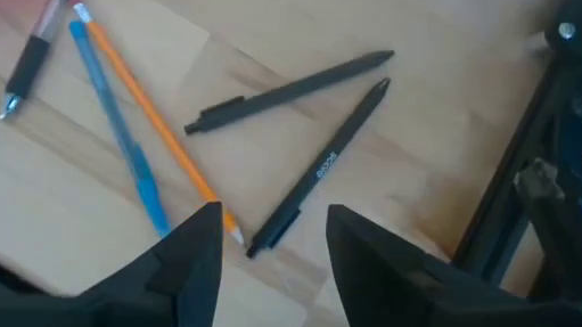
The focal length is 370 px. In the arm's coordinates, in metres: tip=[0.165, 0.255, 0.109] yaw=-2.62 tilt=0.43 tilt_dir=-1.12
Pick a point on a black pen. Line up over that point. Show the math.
Black pen: pixel (280, 221)
Where the gripper would land: (253, 198)
Error right in the picture ~ 0.016 m
Error up in the picture ~ -0.014 m
Picture right, in the arm's axes = (cos(yaw), sin(yaw)) = (cos(-2.62), sin(-2.62)) = (-0.867, -0.498)
Picture up, in the arm's axes = (-sin(yaw), cos(yaw)) = (0.498, -0.867)
Move = error right * picture right + error up * picture up = 0.016 * (-0.867, -0.498) + (-0.014) * (0.498, -0.867) = (-0.021, 0.004) m
Goal = tip + move = (0.165, 0.255) + (-0.021, 0.004) = (0.144, 0.259) m
Length of the move = sqrt((-0.021)**2 + 0.004**2) = 0.021 m
Lined up before moving (within 0.02 m)? 0.021 >= 0.02, so no
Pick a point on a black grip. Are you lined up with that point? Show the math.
Black grip: pixel (34, 52)
Where the gripper would land: (253, 198)
Error right in the picture ~ -0.138 m
Error up in the picture ~ 0.091 m
Picture right, in the arm's axes = (cos(yaw), sin(yaw)) = (cos(-2.62), sin(-2.62)) = (-0.867, -0.498)
Picture up, in the arm's axes = (-sin(yaw), cos(yaw)) = (0.498, -0.867)
Move = error right * picture right + error up * picture up = -0.138 * (-0.867, -0.498) + 0.091 * (0.498, -0.867) = (0.165, -0.010) m
Goal = tip + move = (0.165, 0.255) + (0.165, -0.010) = (0.330, 0.245) m
Length of the move = sqrt(0.165**2 + (-0.010)**2) = 0.165 m
Lined up (within 0.02 m)? 0.165 >= 0.02, so no
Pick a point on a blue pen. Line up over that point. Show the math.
Blue pen: pixel (131, 149)
Where the gripper would land: (253, 198)
Error right in the picture ~ -0.077 m
Error up in the picture ~ 0.030 m
Picture right, in the arm's axes = (cos(yaw), sin(yaw)) = (cos(-2.62), sin(-2.62)) = (-0.867, -0.498)
Picture up, in the arm's axes = (-sin(yaw), cos(yaw)) = (0.498, -0.867)
Move = error right * picture right + error up * picture up = -0.077 * (-0.867, -0.498) + 0.030 * (0.498, -0.867) = (0.082, 0.012) m
Goal = tip + move = (0.165, 0.255) + (0.082, 0.012) = (0.247, 0.267) m
Length of the move = sqrt(0.082**2 + 0.012**2) = 0.083 m
Lined up before moving (within 0.02 m)? 0.083 >= 0.02, so no
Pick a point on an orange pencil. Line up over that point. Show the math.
Orange pencil: pixel (103, 42)
Where the gripper would land: (253, 198)
Error right in the picture ~ -0.096 m
Error up in the picture ~ 0.098 m
Picture right, in the arm's axes = (cos(yaw), sin(yaw)) = (cos(-2.62), sin(-2.62)) = (-0.867, -0.498)
Picture up, in the arm's axes = (-sin(yaw), cos(yaw)) = (0.498, -0.867)
Move = error right * picture right + error up * picture up = -0.096 * (-0.867, -0.498) + 0.098 * (0.498, -0.867) = (0.132, -0.037) m
Goal = tip + move = (0.165, 0.255) + (0.132, -0.037) = (0.297, 0.218) m
Length of the move = sqrt(0.132**2 + (-0.037)**2) = 0.137 m
Lined up before moving (within 0.02 m)? 0.137 >= 0.02, so no
